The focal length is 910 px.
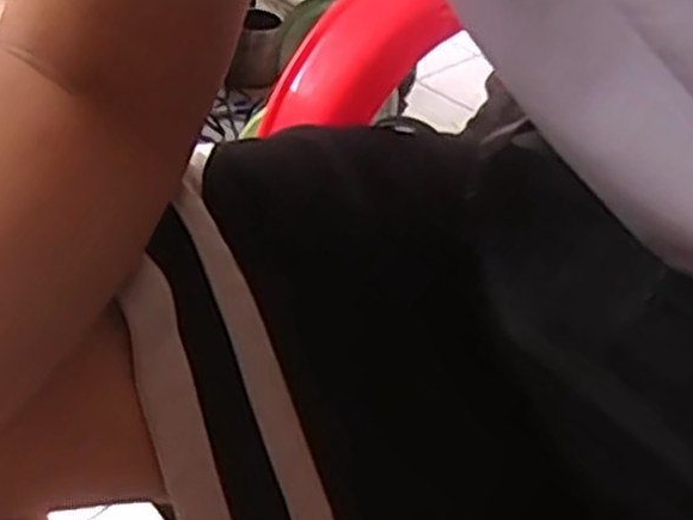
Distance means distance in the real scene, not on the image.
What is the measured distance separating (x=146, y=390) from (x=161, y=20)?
13.1 centimetres

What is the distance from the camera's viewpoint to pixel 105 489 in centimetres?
34.7

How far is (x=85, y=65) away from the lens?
0.938 feet

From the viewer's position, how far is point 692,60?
7.76 inches

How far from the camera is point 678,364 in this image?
30.7cm

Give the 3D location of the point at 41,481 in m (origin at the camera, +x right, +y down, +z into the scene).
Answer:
(-0.115, 0.082, 0.334)

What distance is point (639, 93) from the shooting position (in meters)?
0.230

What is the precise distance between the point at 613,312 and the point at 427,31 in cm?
22.3

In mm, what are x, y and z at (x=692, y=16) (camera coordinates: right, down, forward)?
(69, -50, 193)

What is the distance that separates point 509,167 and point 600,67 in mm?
103

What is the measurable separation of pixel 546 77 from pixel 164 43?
0.128 metres

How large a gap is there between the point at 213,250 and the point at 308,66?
0.512 feet

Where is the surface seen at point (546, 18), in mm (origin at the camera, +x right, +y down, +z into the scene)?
(48, -60, 231)

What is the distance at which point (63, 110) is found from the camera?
28.5 centimetres

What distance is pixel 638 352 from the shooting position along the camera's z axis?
12.24 inches

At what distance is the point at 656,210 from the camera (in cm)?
24.1

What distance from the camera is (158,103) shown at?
0.307 m
